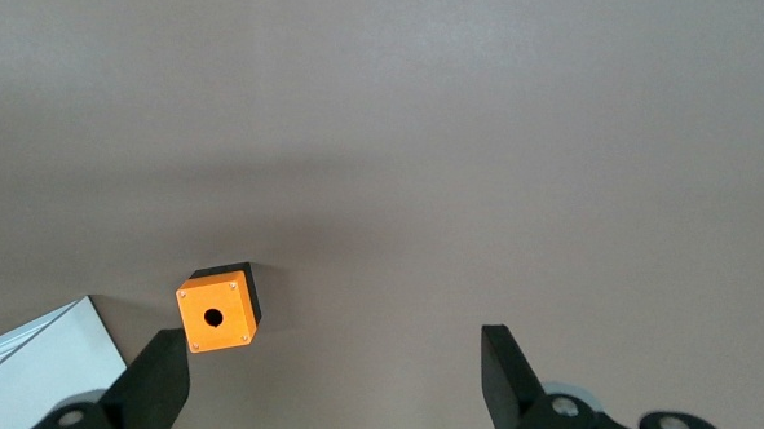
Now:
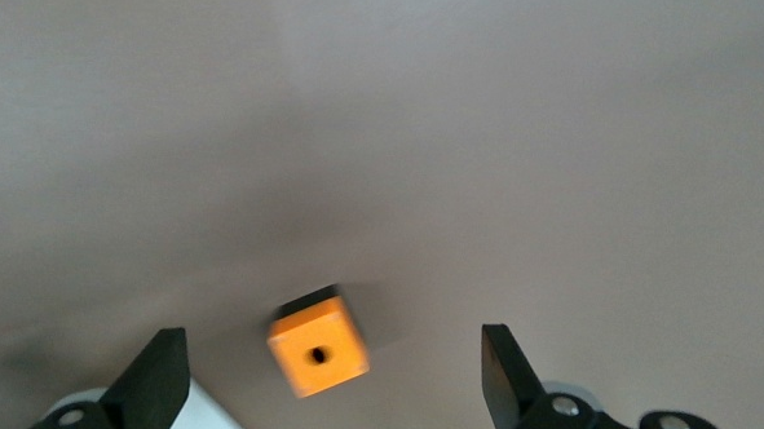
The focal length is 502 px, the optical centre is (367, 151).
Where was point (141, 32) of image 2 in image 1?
[134, 5]
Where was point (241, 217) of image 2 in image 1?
[179, 182]
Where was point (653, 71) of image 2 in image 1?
[562, 138]
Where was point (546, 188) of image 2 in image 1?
[451, 219]
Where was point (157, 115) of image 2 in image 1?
[129, 77]
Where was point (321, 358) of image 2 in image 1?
[214, 321]
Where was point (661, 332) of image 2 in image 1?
hidden
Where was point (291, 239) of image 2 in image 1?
[218, 212]
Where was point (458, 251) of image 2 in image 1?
[362, 258]
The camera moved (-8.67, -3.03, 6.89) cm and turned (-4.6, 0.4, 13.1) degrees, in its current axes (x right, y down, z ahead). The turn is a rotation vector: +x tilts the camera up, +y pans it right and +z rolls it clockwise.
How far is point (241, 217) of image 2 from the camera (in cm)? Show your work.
In image 1: (179, 182)
Lens distortion: small
Corrected for the turn = (179, 182) rotated by (4.6, -0.4, -13.1) degrees = (183, 184)
Parallax in x = 183 - 241 = -58 px
Pixels from centre = 183 - 367 = -184 px
Depth = (focal length * move right - pixels from centre * move ahead) / parallax = (502 * (-8.67) - (-184) * 6.89) / (-58) = (-4352.34 - (-1267.76)) / (-58) = -3084.58 / (-58) = 53.2 cm
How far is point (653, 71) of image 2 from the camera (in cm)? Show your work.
In image 1: (562, 138)
Lens distortion: small
Corrected for the turn = (562, 138) rotated by (4.6, -0.4, -13.1) degrees = (547, 54)
Parallax in x = 547 - 653 = -106 px
Pixels from centre = 547 - 367 = 180 px
Depth = (focal length * move right - pixels from centre * move ahead) / parallax = (502 * (-8.67) - 180 * 6.89) / (-106) = (-4352.34 - 1240.2) / (-106) = -5592.54 / (-106) = 52.8 cm
